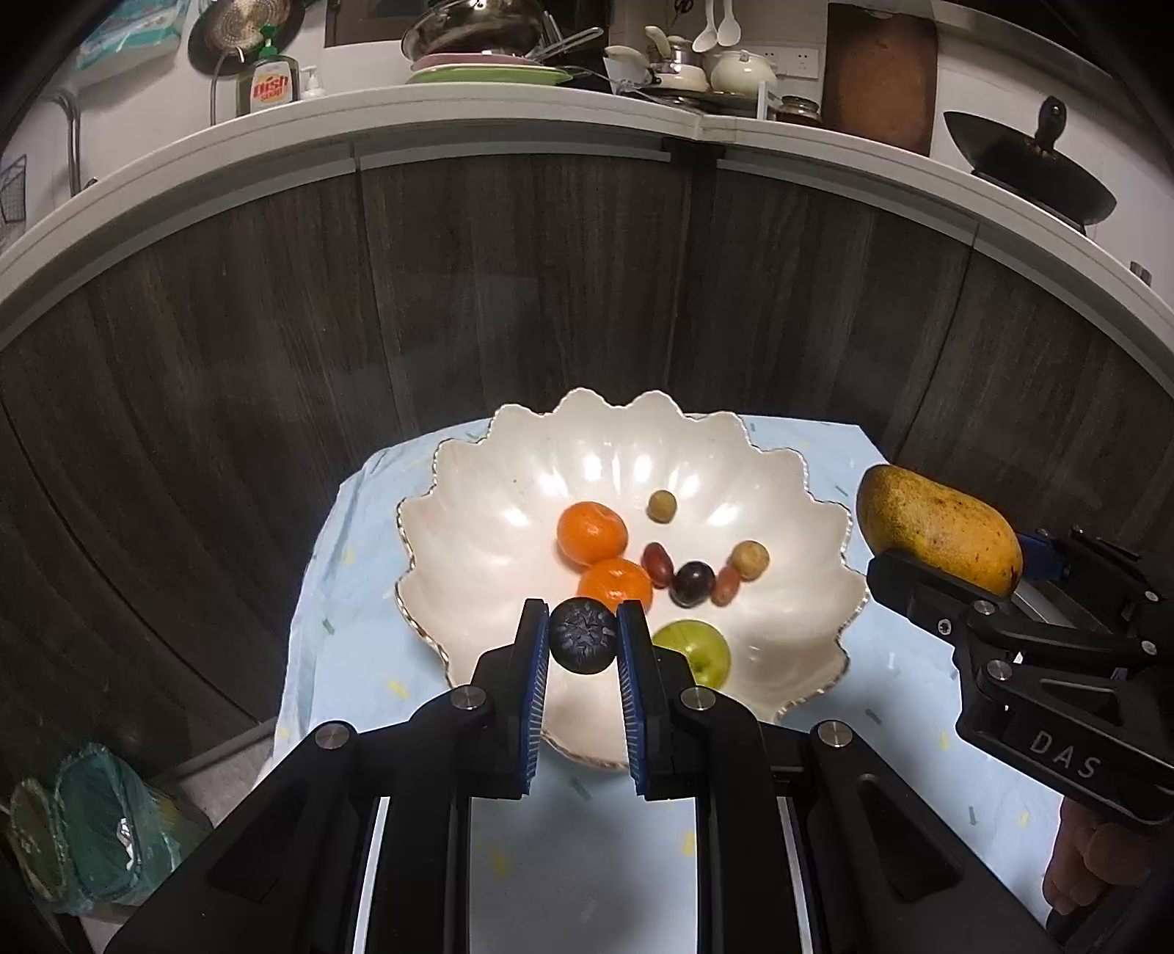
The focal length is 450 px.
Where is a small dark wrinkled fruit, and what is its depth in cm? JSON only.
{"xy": [584, 635], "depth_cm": 11.2}
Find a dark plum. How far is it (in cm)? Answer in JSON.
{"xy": [694, 584], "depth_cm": 27.4}
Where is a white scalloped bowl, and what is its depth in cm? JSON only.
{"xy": [470, 544], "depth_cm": 29.1}
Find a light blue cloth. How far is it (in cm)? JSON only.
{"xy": [345, 580], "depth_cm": 28.4}
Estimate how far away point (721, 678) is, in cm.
21.4
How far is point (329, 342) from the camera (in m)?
0.349
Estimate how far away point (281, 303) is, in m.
0.297
